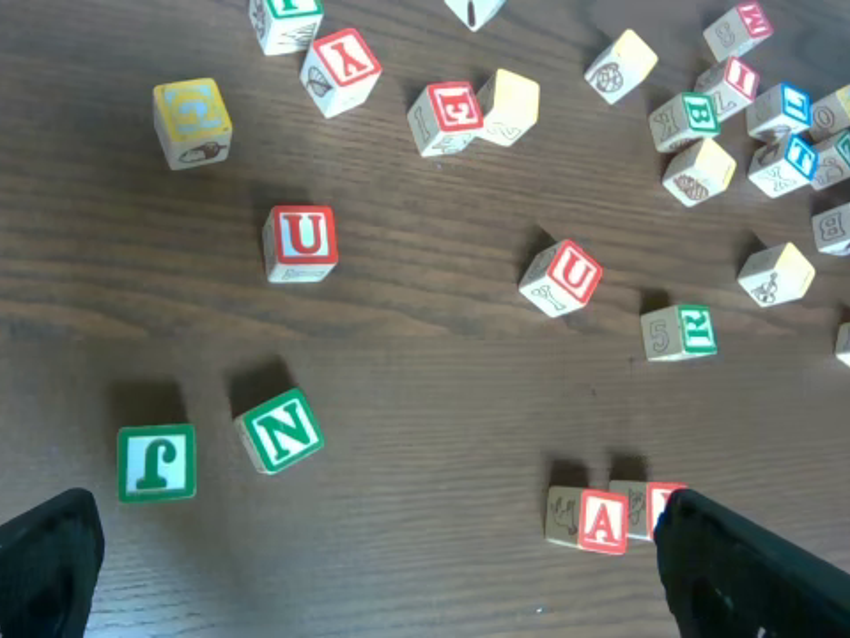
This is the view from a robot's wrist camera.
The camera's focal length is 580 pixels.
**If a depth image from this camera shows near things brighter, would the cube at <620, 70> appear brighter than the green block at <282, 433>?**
no

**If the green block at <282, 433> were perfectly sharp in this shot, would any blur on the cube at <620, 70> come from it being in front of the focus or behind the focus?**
behind the focus

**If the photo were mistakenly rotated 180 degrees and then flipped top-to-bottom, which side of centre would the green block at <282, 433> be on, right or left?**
right

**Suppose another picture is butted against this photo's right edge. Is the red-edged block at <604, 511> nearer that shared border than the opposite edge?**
yes

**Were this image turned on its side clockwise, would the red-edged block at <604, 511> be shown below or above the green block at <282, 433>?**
below

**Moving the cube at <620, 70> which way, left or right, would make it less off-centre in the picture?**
left

